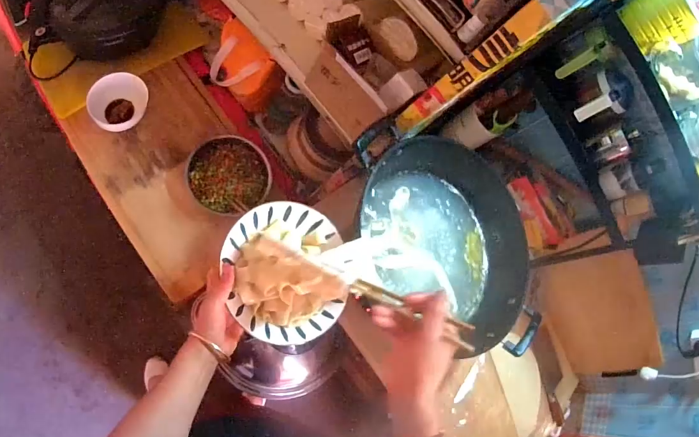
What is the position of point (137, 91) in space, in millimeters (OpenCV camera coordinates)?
(-497, -322, 818)

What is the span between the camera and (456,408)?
0.79m

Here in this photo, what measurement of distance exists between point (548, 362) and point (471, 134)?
27.22 inches

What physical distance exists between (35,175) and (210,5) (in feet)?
3.04

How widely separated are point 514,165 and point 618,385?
0.78 m

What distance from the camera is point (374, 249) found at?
651 mm

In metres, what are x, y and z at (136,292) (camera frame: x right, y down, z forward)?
(-0.758, 0.254, 1.244)

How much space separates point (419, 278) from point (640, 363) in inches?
29.76

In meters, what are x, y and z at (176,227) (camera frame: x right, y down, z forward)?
(-0.398, 0.016, 0.853)

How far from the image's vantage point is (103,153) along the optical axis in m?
0.81

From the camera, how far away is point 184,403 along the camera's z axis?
372mm

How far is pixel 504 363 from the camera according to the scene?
2.932 ft

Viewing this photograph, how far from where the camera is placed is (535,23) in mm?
377

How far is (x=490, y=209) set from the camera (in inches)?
30.98

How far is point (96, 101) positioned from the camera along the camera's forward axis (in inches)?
30.54

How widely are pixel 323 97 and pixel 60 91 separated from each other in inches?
27.73

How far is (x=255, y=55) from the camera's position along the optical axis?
886 mm

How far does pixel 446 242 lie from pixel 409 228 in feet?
0.28
